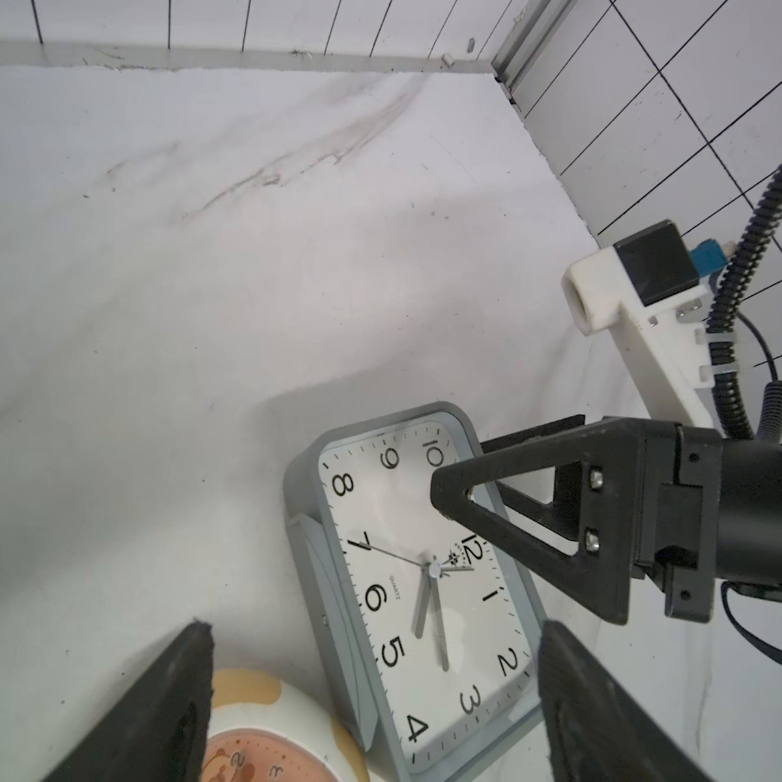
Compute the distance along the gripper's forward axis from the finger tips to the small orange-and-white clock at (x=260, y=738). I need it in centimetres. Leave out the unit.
2.3
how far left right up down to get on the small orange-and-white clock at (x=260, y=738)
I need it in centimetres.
left 3.7 and down 8.1
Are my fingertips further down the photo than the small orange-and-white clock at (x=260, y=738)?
no
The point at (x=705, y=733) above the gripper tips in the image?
no
